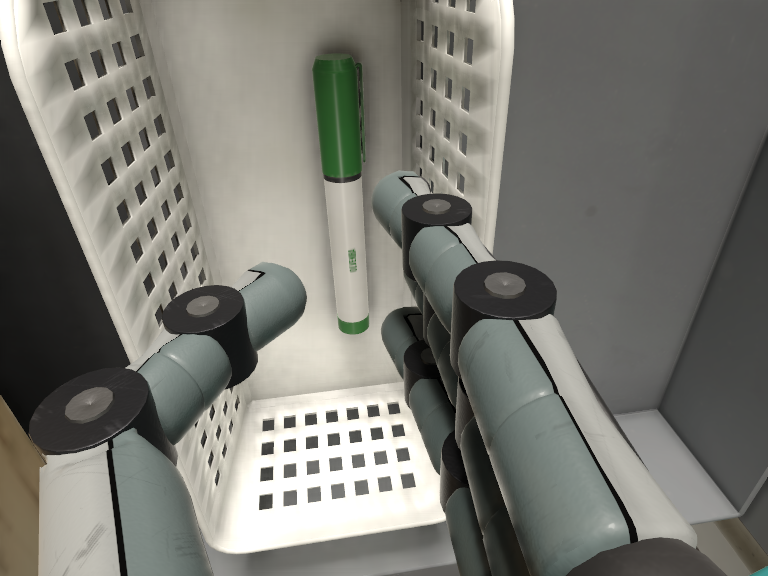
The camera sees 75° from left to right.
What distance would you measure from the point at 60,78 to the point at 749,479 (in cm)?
38.1

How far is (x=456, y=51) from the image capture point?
162mm

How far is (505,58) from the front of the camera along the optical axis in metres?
0.135

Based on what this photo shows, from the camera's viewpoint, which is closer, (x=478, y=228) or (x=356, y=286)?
(x=478, y=228)

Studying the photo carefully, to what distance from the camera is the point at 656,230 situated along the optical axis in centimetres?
28.4

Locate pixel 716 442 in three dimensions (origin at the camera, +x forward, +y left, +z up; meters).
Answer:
(0.319, -0.210, -0.098)

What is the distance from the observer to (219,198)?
23.5 centimetres

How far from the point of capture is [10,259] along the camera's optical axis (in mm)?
238

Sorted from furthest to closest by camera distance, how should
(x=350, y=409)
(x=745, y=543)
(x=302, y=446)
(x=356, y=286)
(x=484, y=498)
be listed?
(x=745, y=543) → (x=350, y=409) → (x=302, y=446) → (x=356, y=286) → (x=484, y=498)

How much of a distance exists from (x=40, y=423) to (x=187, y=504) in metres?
0.028

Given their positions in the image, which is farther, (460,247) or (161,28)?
(161,28)

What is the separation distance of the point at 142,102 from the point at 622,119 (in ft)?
0.698

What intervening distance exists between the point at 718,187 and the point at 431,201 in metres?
0.250

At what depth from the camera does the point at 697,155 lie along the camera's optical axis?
0.261 meters

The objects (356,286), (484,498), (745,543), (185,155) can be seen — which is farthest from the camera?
(745,543)

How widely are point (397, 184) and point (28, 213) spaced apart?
0.204 meters

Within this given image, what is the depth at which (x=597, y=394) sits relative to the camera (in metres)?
0.064

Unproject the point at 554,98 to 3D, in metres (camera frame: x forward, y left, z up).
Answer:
(0.233, -0.079, 0.088)

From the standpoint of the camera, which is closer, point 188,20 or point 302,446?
point 188,20

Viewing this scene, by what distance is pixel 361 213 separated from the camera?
234 millimetres

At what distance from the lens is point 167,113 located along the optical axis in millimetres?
207

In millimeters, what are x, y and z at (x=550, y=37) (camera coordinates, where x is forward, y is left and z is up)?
(218, -72, 108)

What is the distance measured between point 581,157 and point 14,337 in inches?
12.02
